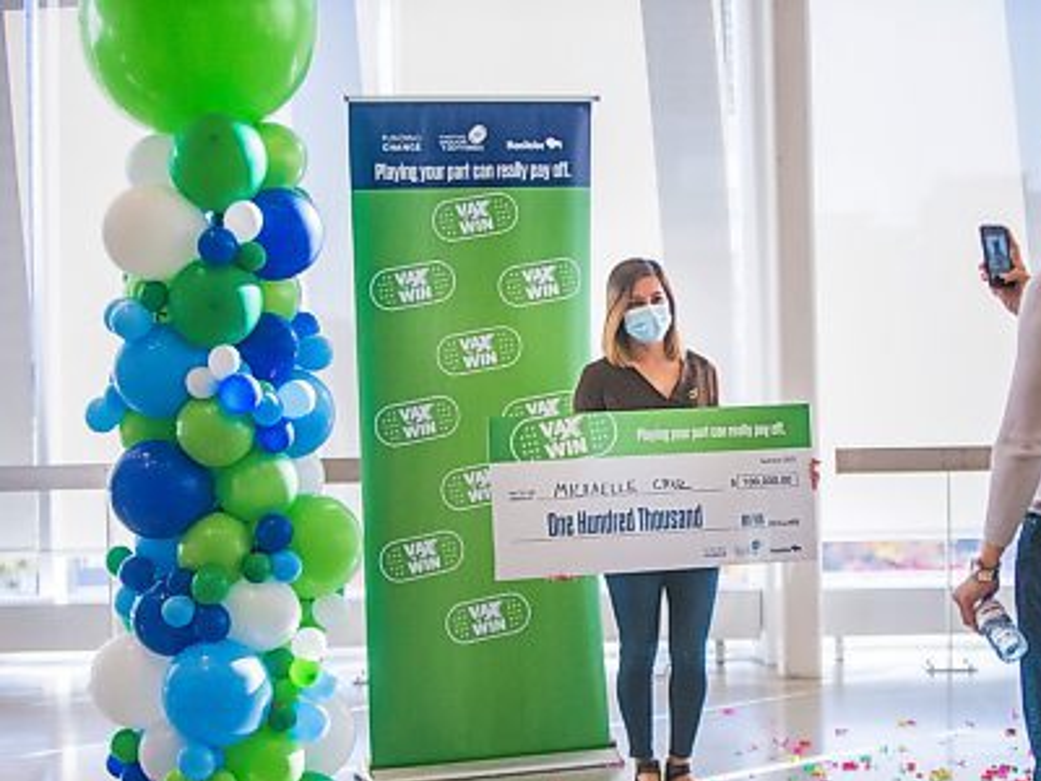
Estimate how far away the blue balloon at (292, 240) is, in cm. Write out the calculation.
Edges: (284, 187), (284, 280)
Real span ~ 23.4 cm
Span in pixels = 280 - 187 = 93 px
Focal length ~ 1790 px
Distance = focal length * real span / span in pixels = 1790 * 23.4 / 93 = 450.4 cm
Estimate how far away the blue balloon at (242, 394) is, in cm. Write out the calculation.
Edges: (216, 394), (261, 394)
Real span ~ 11.0 cm
Span in pixels = 261 - 216 = 45 px
Distance = focal length * real span / span in pixels = 1790 * 11.0 / 45 = 437.6 cm
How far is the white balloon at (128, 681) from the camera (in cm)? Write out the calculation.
Edges: (128, 634), (128, 728)
Real span ~ 23.8 cm
Span in pixels = 728 - 634 = 94 px
Distance = focal length * real span / span in pixels = 1790 * 23.8 / 94 = 453.2 cm
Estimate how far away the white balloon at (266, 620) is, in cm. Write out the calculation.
Edges: (221, 604), (300, 604)
Real span ~ 19.7 cm
Span in pixels = 300 - 221 = 79 px
Distance = focal length * real span / span in pixels = 1790 * 19.7 / 79 = 446.4 cm
